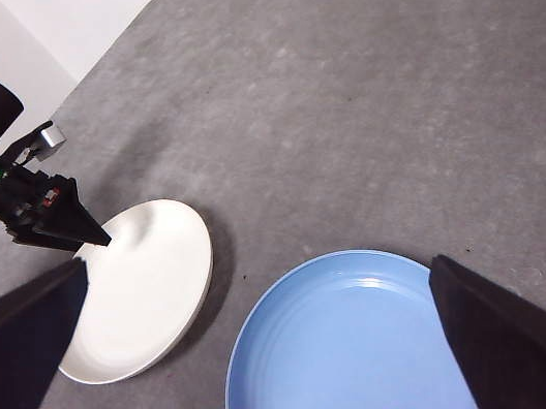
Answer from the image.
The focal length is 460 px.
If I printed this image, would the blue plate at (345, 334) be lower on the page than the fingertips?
yes
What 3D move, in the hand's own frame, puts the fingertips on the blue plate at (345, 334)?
right by 70 mm, down by 198 mm, forward by 198 mm
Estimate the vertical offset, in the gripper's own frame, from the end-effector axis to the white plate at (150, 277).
down by 232 mm
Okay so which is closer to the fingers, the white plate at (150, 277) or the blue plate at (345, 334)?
blue plate
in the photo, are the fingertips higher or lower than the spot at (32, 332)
higher
